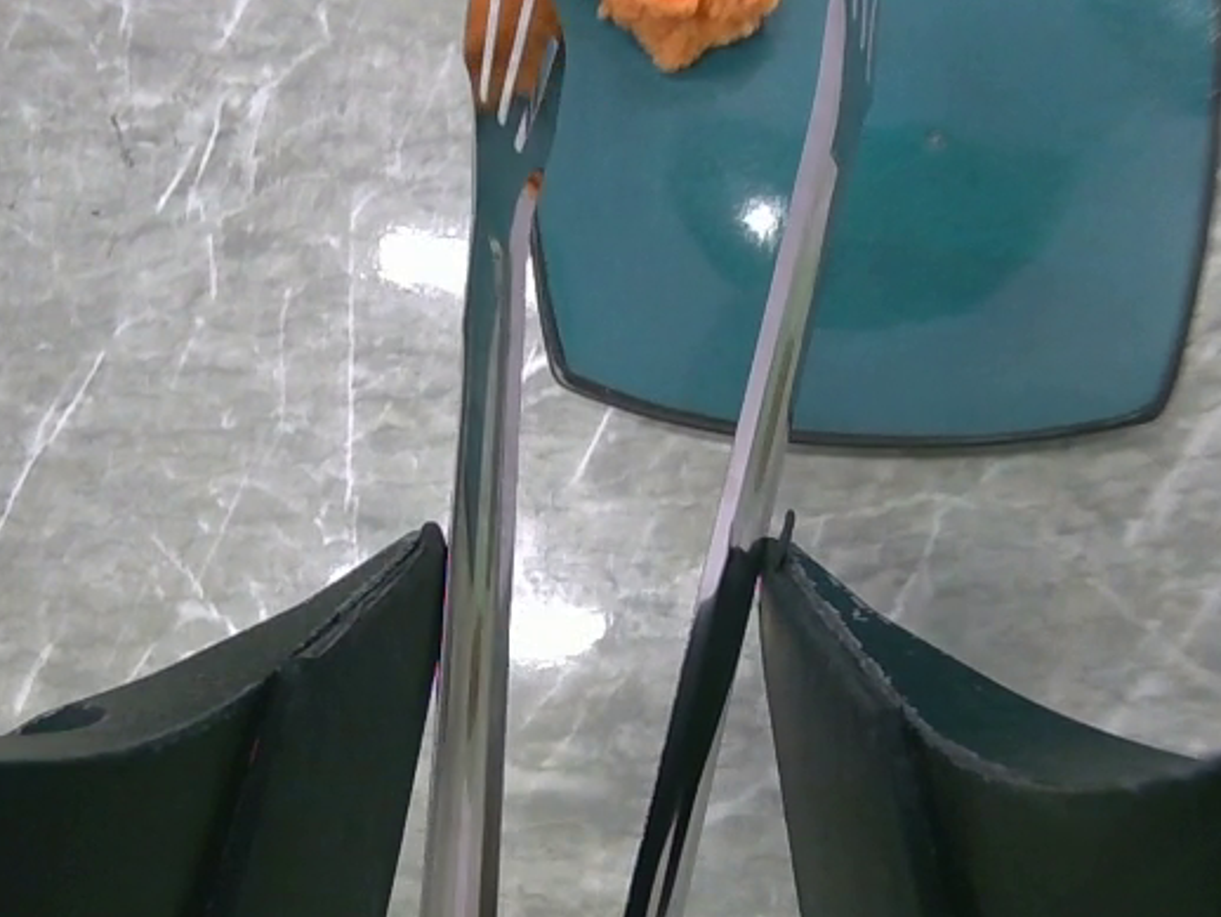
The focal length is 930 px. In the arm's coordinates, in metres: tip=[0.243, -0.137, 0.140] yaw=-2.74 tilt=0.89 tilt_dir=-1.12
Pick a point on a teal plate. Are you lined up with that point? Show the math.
Teal plate: pixel (972, 232)
Spot straight below the gripper: (646, 506)
Offset right in the image ~ 0.090 m
Offset up in the image ~ 0.080 m
Image right, in the arm's axes = (cos(yaw), sin(yaw)) = (cos(-2.74), sin(-2.74)) = (-0.920, -0.391)
Image up, in the arm's axes = (-sin(yaw), cos(yaw)) = (0.391, -0.920)
Move = offset right * image right + offset up * image up = 0.090 * (-0.920, -0.391) + 0.080 * (0.391, -0.920) = (-0.052, -0.109) m
New position = tip + move = (0.243, -0.137) + (-0.052, -0.109) = (0.191, -0.246) m
Length of the move = sqrt((-0.052)**2 + (-0.109)**2) = 0.121 m
Lined up (within 0.02 m)? 0.121 >= 0.02, so no
